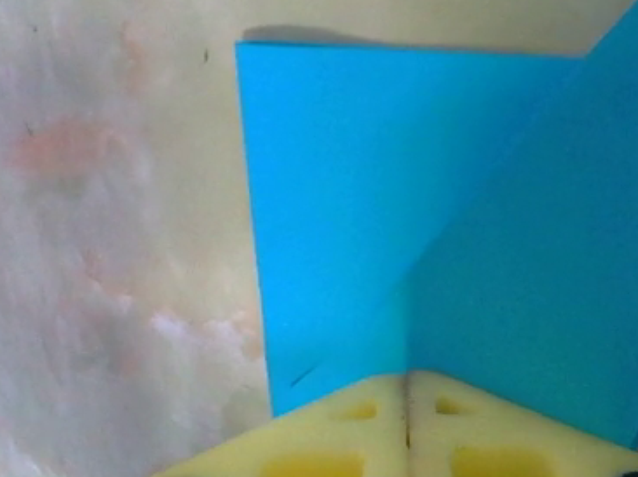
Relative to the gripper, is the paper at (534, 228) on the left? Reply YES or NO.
NO.
